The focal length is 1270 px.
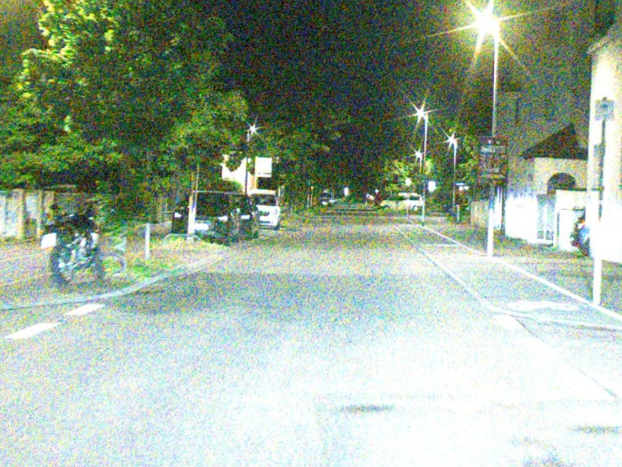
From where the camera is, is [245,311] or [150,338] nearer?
[150,338]

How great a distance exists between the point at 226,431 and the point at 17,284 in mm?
12248

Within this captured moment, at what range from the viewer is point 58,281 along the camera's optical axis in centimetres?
2108

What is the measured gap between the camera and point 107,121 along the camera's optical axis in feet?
76.5

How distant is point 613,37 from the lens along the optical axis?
31429mm

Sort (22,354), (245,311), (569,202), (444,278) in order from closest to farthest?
1. (22,354)
2. (245,311)
3. (444,278)
4. (569,202)

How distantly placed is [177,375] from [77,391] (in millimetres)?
1186

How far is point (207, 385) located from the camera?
10482mm

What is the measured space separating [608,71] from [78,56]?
49.5 feet

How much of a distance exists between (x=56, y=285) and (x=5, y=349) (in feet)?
23.7

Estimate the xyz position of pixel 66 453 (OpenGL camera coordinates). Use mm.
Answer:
(-1446, -1244, -7746)

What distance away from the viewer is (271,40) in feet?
218

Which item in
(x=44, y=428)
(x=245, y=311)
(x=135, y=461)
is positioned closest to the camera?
(x=135, y=461)

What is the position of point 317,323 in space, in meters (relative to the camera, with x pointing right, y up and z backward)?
(0.09, -1.04, -15.61)

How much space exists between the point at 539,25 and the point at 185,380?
1496 inches

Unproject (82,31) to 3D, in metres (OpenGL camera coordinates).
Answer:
(-4.22, 3.57, -23.90)

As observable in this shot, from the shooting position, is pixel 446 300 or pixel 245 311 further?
pixel 446 300

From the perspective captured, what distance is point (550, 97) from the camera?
1846 inches

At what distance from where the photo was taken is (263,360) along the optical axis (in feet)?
39.8

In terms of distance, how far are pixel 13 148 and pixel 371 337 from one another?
80.8ft

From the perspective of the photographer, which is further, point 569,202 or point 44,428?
point 569,202

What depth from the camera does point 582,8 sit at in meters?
44.5

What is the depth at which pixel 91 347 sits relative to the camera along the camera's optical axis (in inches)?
516
